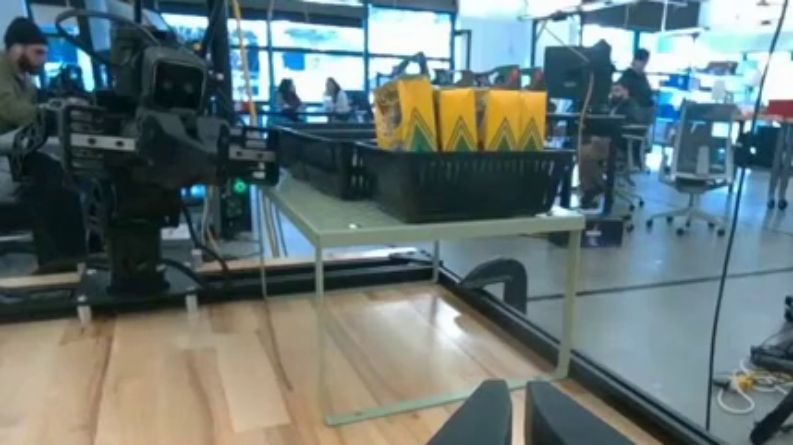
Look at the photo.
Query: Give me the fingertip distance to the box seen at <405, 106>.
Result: Estimated at 0.372 meters.
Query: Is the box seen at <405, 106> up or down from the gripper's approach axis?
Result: Move the gripper up.
